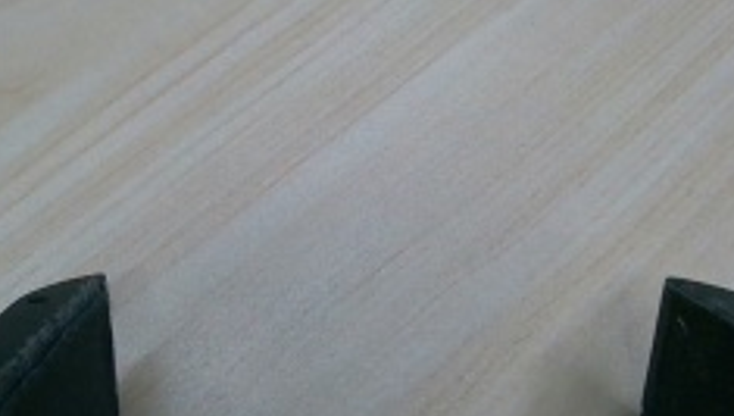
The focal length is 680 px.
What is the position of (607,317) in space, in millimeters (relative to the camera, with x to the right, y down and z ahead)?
(41, 19, 117)

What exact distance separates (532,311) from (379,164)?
39 millimetres

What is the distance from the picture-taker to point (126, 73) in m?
0.140

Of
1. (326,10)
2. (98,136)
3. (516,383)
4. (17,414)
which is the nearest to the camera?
(17,414)

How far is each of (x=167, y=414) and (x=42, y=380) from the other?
0.124 feet

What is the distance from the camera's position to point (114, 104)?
135 millimetres

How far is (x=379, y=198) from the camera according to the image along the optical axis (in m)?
0.127

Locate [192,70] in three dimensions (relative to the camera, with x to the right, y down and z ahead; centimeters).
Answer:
(-3.6, -2.8, 14.1)

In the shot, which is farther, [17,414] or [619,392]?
[619,392]

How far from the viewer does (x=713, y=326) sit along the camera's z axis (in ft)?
0.260

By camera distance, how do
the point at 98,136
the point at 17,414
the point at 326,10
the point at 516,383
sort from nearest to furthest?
the point at 17,414 < the point at 516,383 < the point at 98,136 < the point at 326,10

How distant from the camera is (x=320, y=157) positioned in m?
0.131

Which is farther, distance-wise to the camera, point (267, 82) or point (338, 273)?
point (267, 82)

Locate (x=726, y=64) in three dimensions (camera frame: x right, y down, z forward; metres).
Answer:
(0.074, -0.029, 0.149)

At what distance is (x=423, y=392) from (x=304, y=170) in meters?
0.047

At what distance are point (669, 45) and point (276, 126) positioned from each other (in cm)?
8.5

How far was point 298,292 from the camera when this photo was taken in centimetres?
11.6

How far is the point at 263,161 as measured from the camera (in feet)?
0.426

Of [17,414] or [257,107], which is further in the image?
[257,107]

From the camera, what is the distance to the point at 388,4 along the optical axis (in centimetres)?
15.3

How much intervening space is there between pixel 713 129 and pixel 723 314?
0.072m

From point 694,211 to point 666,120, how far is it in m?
0.021

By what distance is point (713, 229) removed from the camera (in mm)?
127
